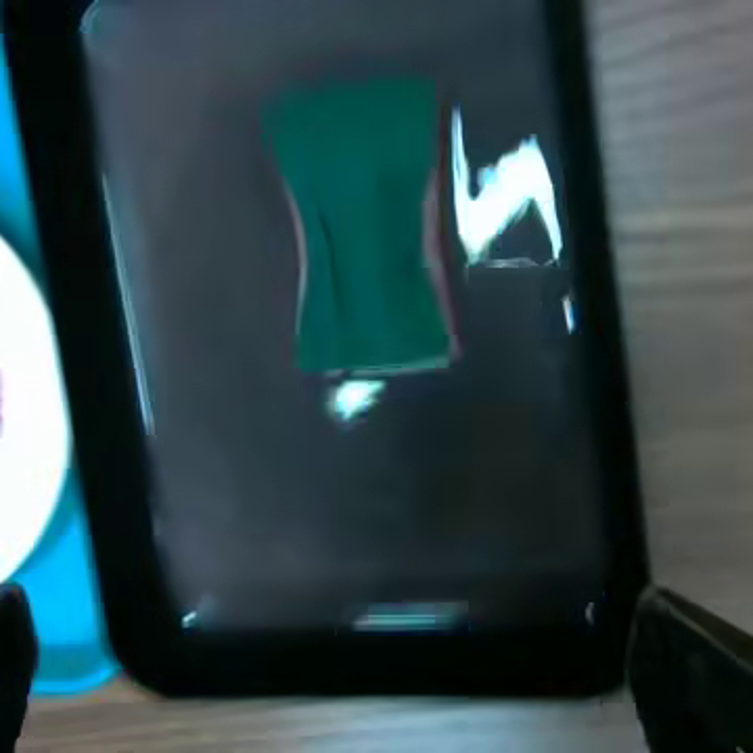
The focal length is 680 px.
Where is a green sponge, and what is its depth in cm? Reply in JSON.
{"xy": [356, 132], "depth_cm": 21.6}
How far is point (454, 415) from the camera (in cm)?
24.8
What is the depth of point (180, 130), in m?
0.26
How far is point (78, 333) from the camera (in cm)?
24.9
